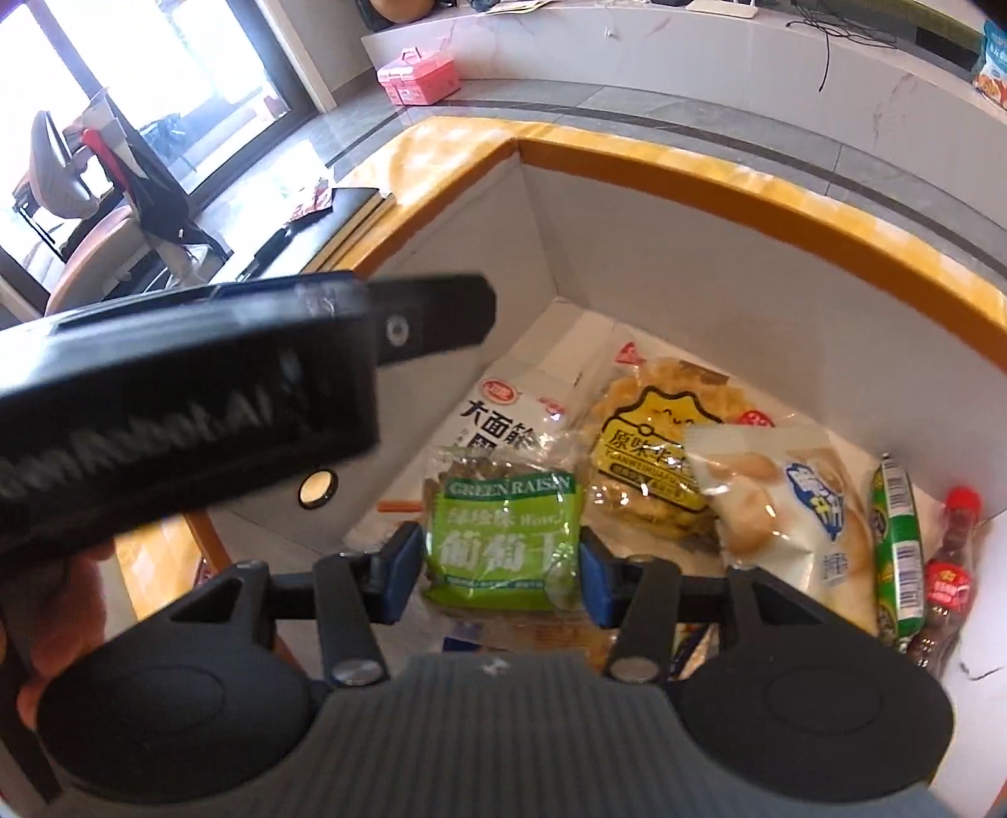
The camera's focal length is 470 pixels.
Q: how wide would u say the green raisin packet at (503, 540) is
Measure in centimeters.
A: I'd put it at 4.3 centimeters.
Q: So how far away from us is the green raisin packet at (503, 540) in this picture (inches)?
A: Approximately 5.0 inches.
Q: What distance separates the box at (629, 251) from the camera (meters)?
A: Looks like 0.205 meters.
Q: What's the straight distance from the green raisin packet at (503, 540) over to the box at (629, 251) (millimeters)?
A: Approximately 151 millimeters.
